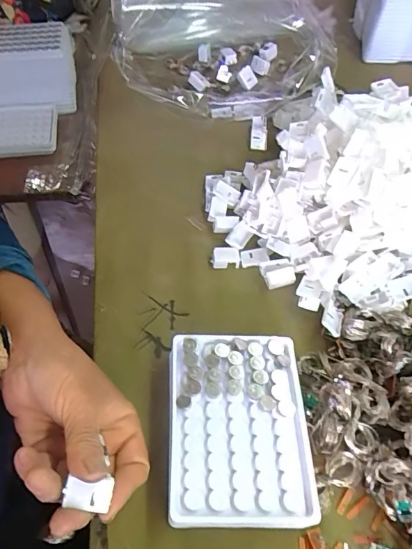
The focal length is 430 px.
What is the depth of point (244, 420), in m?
0.296
